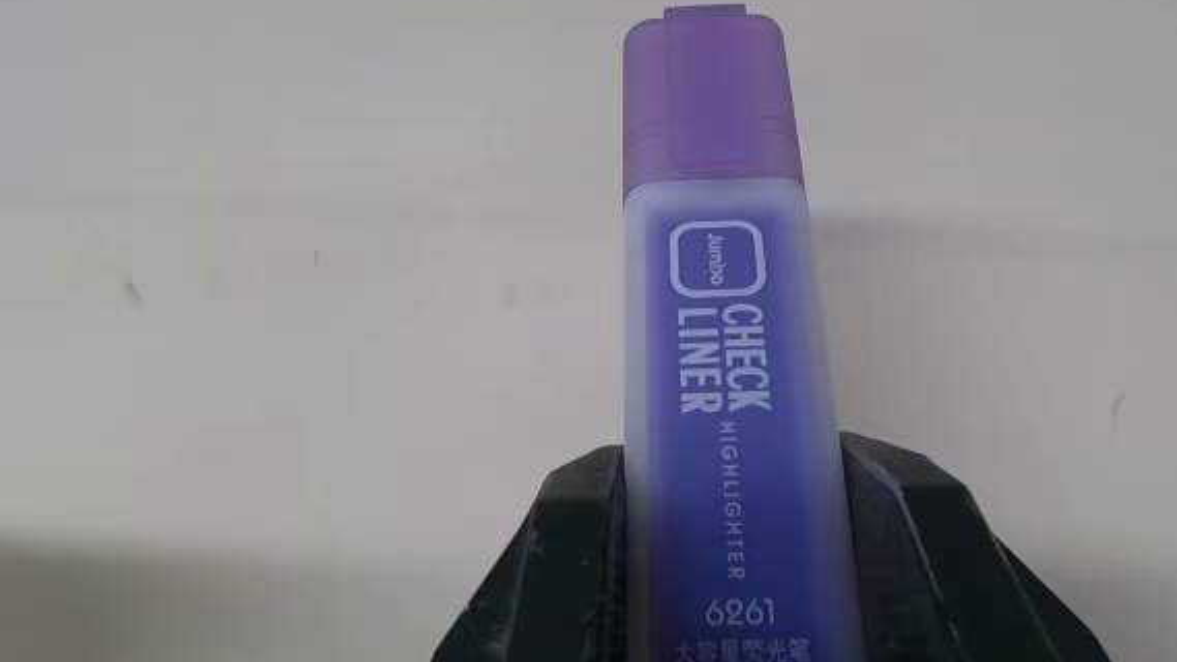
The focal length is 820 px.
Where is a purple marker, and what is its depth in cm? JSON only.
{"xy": [722, 528], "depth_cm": 8.4}
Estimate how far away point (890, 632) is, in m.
0.07
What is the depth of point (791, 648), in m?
0.08
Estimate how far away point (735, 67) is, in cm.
12.0
